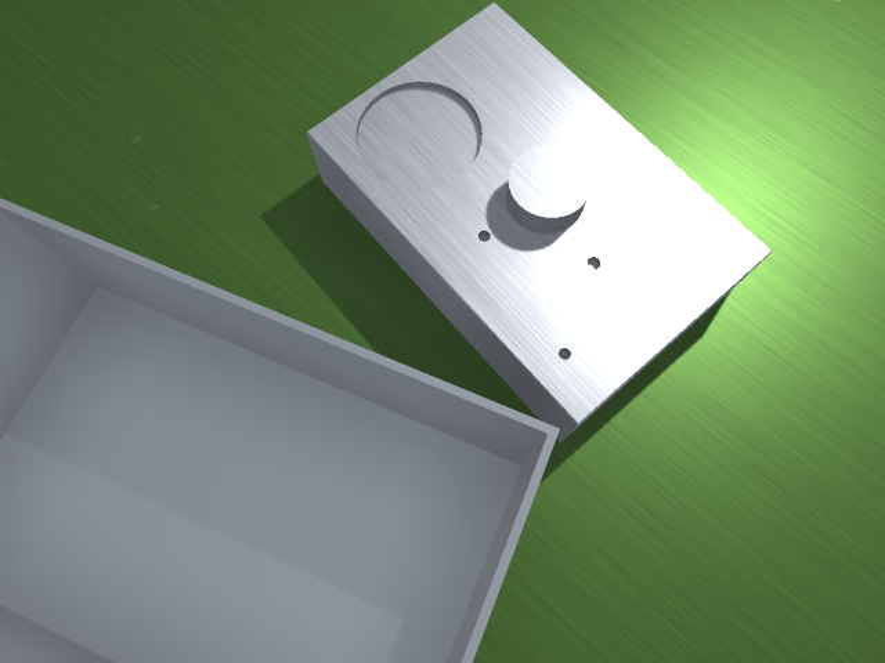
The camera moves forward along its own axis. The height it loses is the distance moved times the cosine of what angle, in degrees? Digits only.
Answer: 19
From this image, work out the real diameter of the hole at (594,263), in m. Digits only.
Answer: 0.005
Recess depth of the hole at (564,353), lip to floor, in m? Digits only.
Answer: 0.004
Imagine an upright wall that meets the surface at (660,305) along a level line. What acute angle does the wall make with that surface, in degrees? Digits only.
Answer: 90
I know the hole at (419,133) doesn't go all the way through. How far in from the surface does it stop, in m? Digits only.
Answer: 0.003
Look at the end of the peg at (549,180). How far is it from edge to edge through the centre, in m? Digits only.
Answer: 0.030
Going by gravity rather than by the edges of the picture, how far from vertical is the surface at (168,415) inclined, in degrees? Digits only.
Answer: 90
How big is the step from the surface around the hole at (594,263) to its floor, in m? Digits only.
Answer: 0.003
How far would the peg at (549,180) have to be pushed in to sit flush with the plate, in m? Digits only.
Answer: 0.012
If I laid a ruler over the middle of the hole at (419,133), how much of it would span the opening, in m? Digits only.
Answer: 0.049
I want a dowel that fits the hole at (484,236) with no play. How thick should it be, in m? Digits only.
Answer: 0.005
